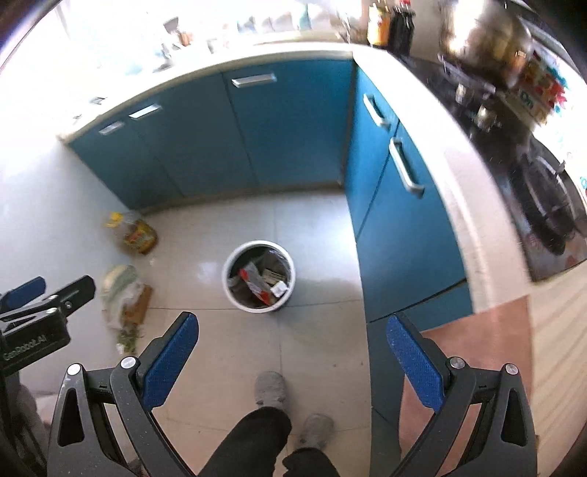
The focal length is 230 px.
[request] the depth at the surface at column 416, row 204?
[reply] The depth is 0.357 m.
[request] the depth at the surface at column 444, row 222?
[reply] The depth is 0.272 m.
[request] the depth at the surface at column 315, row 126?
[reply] The depth is 0.739 m.
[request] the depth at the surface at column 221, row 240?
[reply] The depth is 1.102 m.
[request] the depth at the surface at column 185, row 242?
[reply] The depth is 1.119 m.
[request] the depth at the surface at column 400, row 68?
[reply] The depth is 0.386 m.
